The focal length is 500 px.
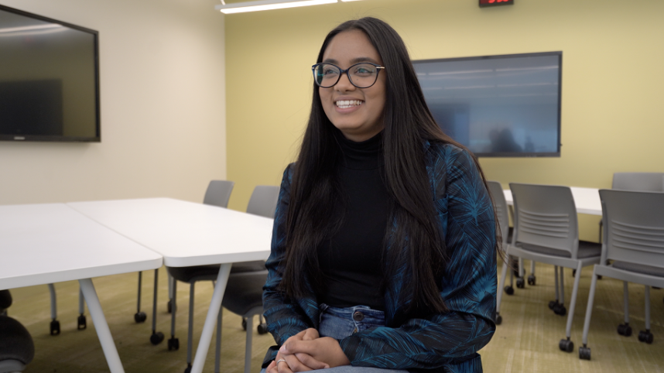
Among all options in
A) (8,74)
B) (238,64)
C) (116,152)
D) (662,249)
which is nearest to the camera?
(662,249)

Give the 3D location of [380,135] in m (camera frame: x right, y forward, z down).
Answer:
(0.12, 1.20, -0.12)

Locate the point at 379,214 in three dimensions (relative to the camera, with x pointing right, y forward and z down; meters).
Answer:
(0.11, 1.14, 0.06)

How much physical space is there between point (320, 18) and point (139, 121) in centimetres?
240

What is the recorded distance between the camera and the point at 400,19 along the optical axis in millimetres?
5559

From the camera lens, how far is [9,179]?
12.0ft

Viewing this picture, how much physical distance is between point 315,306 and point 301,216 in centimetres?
22

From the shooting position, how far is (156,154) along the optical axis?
5117 millimetres

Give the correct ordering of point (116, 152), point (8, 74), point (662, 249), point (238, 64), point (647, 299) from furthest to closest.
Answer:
point (238, 64) → point (116, 152) → point (8, 74) → point (647, 299) → point (662, 249)

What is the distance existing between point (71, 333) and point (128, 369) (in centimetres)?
70

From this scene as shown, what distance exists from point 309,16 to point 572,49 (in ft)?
9.48

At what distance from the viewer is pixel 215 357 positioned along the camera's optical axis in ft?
7.53

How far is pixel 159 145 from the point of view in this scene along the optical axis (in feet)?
16.9

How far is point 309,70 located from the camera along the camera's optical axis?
5.87m

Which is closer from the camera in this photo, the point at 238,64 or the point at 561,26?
the point at 561,26

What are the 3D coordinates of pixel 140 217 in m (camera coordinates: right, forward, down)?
(-0.93, 2.40, 0.15)

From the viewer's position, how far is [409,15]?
5509mm

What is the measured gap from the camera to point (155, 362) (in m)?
2.48

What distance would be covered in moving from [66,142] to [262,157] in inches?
97.6

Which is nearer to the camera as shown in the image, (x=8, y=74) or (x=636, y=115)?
(x=8, y=74)

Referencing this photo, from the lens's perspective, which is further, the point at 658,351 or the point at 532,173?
the point at 532,173

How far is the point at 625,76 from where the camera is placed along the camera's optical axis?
4796 millimetres

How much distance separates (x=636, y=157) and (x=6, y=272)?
517cm
